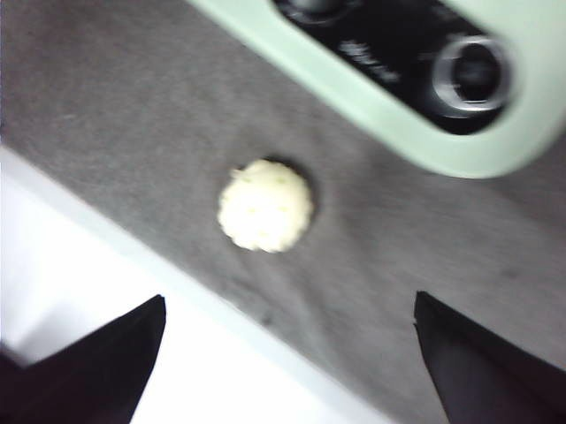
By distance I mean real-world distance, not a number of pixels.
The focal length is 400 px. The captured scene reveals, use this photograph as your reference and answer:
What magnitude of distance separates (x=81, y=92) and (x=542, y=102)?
0.879ft

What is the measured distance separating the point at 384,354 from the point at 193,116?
0.661 ft

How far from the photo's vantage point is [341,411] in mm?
274

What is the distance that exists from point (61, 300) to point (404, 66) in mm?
268

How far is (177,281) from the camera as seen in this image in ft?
0.897

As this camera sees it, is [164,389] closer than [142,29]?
No

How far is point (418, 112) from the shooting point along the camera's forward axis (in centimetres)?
19.4

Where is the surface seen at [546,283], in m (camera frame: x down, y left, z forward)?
(0.046, -0.161, 0.252)

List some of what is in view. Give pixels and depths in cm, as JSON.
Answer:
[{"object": "table", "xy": [133, 116], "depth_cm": 26.2}, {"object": "flecked bun", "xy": [264, 205], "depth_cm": 23.2}]

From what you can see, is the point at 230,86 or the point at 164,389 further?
the point at 164,389

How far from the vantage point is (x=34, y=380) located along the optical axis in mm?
76

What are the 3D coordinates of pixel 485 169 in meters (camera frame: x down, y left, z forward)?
(-0.020, -0.095, 0.196)

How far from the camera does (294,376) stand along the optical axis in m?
0.274

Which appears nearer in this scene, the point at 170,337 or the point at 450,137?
the point at 450,137

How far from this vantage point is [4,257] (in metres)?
0.281

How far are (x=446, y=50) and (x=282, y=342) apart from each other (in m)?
0.201

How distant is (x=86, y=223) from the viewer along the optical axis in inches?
10.77

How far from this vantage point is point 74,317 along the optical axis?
11.11 inches
